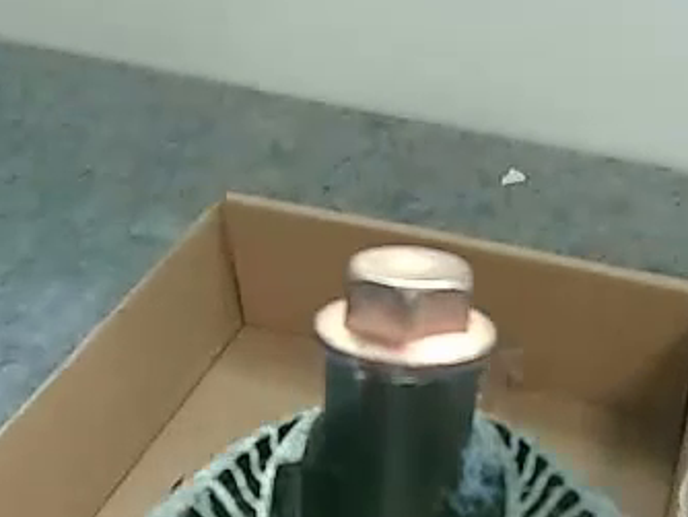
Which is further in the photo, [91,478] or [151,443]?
[151,443]

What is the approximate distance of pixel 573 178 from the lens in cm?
38.5

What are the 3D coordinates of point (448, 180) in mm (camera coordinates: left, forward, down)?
(-44, 393, -33)

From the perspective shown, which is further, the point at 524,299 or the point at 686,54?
the point at 686,54

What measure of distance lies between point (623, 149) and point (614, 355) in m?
0.154

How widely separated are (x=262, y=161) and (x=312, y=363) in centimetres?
13.7

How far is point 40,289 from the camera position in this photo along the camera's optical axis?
1.183 feet

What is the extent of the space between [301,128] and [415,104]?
0.178ft

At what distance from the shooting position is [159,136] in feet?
1.461

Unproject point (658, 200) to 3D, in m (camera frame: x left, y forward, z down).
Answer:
(-0.127, 0.366, -0.023)

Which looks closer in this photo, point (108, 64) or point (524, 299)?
point (524, 299)

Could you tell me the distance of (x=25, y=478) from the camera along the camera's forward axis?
0.239 metres

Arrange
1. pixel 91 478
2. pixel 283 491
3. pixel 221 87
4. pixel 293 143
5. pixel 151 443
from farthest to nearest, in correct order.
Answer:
1. pixel 221 87
2. pixel 293 143
3. pixel 151 443
4. pixel 91 478
5. pixel 283 491

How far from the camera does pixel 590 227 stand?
0.356 meters

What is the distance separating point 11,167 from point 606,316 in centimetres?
28.9

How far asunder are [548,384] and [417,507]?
0.183m

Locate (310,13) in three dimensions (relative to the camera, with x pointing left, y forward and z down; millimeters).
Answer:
(15, 432, -113)

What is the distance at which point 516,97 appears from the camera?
1.323ft

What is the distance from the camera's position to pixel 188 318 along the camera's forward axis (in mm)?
293

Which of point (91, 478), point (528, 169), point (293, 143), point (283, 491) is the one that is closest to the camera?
point (283, 491)

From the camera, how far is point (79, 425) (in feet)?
0.835

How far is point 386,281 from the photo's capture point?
0.103 m

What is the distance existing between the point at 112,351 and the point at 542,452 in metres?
0.173
